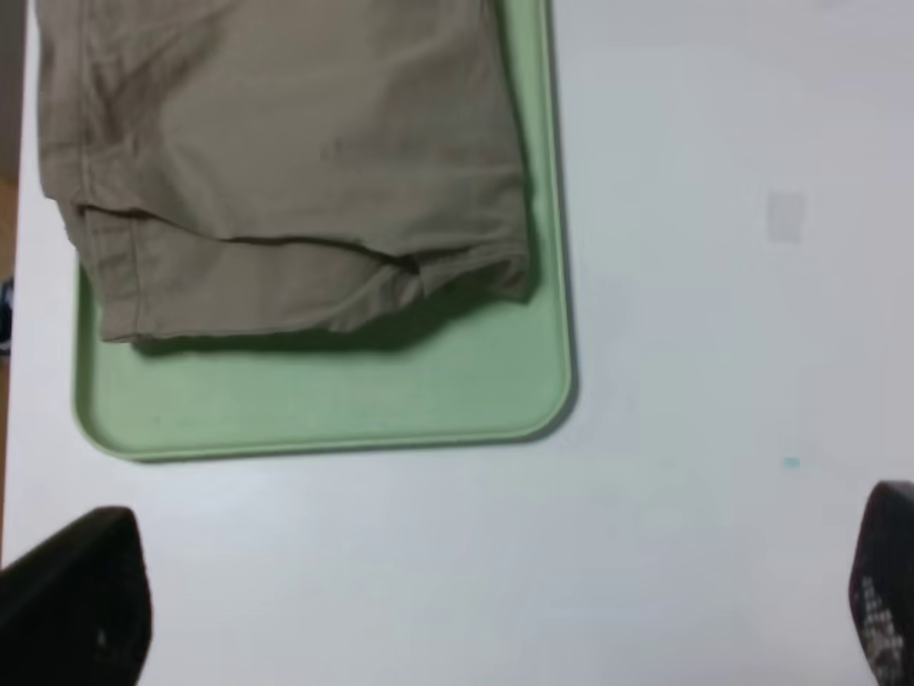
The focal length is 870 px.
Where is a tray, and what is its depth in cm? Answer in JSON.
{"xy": [330, 406], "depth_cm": 46.0}
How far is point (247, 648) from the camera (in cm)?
43.9
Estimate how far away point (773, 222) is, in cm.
47.4
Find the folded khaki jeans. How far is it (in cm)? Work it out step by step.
Position in the image: (286, 186)
Opposite edges: (40, 171), (522, 166)
Apparent size = sqrt((522 - 40)**2 + (171 - 166)**2) = 482 px
True size ~ 23.6 cm
Distance from the camera = focal length * true size / apparent size = 870 * 23.6 / 482 = 42.6 cm
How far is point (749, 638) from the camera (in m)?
0.434
